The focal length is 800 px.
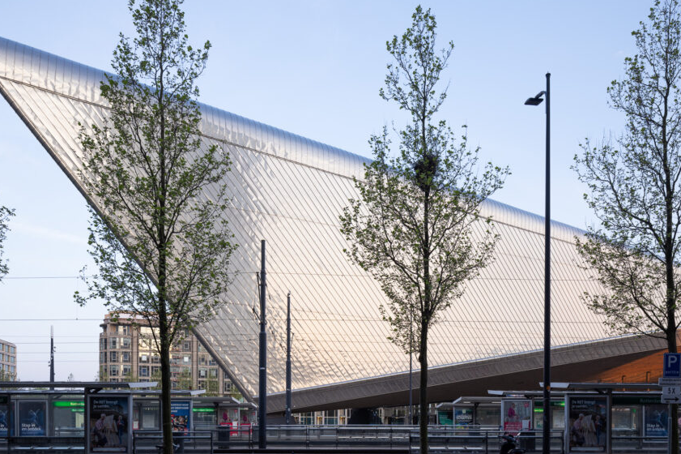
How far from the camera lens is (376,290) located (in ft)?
153

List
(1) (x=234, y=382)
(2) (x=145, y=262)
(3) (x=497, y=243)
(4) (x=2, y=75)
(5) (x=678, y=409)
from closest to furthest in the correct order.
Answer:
(2) (x=145, y=262), (5) (x=678, y=409), (4) (x=2, y=75), (1) (x=234, y=382), (3) (x=497, y=243)

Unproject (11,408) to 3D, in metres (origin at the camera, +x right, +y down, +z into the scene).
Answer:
(-10.28, 5.66, 25.08)

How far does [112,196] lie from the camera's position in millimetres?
20055

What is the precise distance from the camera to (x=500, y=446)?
77.6ft

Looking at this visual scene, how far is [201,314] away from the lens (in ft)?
67.3

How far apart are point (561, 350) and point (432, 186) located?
1323 inches

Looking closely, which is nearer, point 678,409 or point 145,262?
point 145,262

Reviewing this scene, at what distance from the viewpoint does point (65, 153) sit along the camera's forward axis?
35.2 metres

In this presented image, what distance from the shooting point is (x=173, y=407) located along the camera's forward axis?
31.6 meters

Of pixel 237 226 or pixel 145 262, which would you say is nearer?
pixel 145 262

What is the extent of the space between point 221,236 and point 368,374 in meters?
25.8

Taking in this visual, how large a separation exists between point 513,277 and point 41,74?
31743 millimetres

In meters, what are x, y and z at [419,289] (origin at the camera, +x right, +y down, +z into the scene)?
(2.07, 1.64, 20.79)

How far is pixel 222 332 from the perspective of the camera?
40.1m

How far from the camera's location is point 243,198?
137 feet

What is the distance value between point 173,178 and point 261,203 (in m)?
21.7

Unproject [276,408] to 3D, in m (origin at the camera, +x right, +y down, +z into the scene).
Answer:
(-3.29, 9.31, 41.03)

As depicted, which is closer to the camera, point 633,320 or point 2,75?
point 633,320

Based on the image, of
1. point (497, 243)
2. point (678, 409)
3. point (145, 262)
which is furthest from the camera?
point (497, 243)

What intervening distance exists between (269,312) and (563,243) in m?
23.9

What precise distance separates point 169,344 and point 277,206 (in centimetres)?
2304

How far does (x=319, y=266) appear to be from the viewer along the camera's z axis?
145 ft
